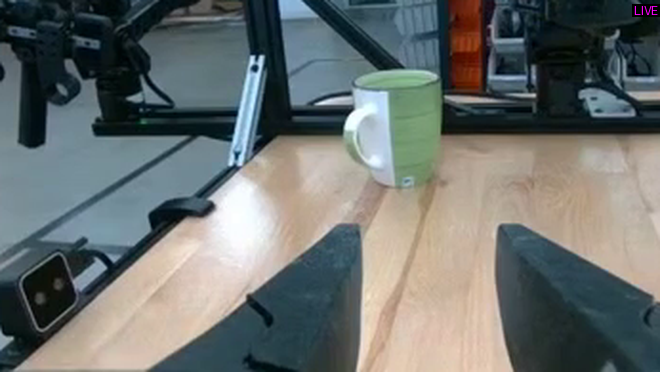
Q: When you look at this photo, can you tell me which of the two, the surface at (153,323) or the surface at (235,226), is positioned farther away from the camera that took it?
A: the surface at (235,226)
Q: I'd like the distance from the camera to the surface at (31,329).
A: 42.4 centimeters
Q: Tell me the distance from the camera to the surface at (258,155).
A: 74.6 centimeters
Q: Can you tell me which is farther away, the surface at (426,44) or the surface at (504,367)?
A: the surface at (426,44)
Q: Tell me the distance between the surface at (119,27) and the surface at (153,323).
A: 47.9 centimeters
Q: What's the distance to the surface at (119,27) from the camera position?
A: 78.9 centimeters
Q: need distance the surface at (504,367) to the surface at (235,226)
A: 29.1 centimeters
